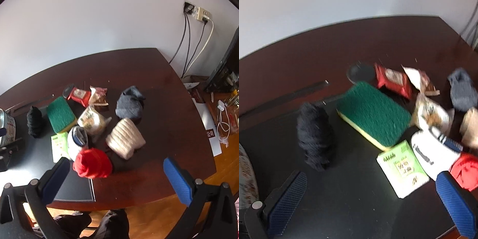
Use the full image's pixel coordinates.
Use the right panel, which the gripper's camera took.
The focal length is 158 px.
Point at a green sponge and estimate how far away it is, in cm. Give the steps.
Location: (373, 113)
Edge pixels: (346, 91), (401, 136)
Span in pixels = √((401 - 346)² + (136 - 91)²) = 71 px
Actual span ≈ 11.5 cm
Distance = focal length × actual span / span in pixels = 158 × 11.5 / 71 = 25.6 cm
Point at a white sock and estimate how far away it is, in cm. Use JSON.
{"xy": [431, 151], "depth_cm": 20.3}
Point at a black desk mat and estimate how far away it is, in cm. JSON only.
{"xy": [343, 205], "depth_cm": 22.4}
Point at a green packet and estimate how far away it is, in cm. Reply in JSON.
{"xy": [402, 167], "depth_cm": 22.1}
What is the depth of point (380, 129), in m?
0.24
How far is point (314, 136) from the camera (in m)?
0.20
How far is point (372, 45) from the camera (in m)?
0.37
